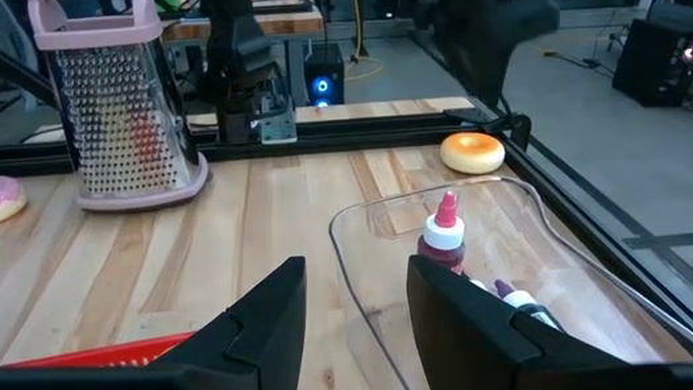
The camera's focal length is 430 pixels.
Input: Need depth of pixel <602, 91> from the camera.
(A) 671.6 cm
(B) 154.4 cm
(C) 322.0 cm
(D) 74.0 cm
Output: (C) 322.0 cm
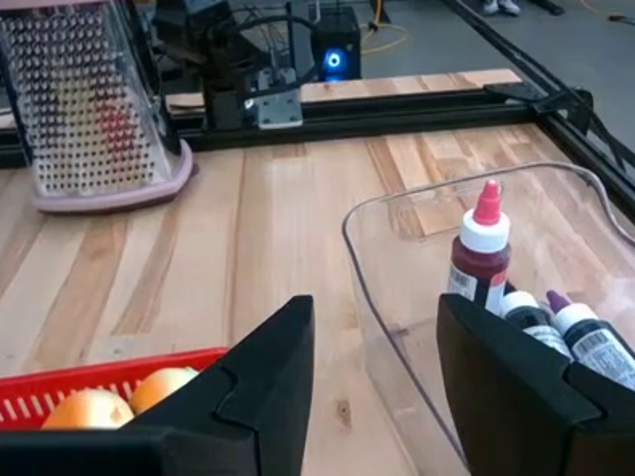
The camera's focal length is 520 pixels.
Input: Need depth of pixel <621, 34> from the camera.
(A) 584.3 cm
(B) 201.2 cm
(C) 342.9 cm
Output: (C) 342.9 cm
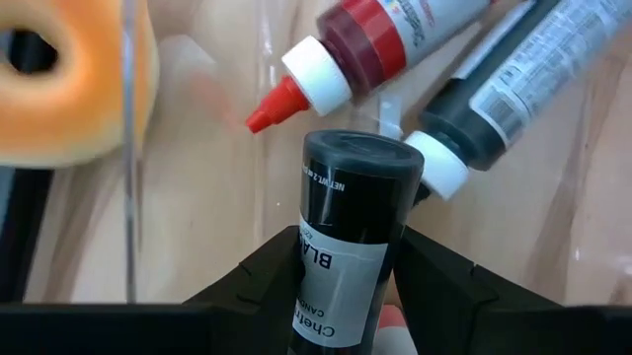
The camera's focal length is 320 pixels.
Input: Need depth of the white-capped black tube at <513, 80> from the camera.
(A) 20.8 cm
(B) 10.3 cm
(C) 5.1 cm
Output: (B) 10.3 cm
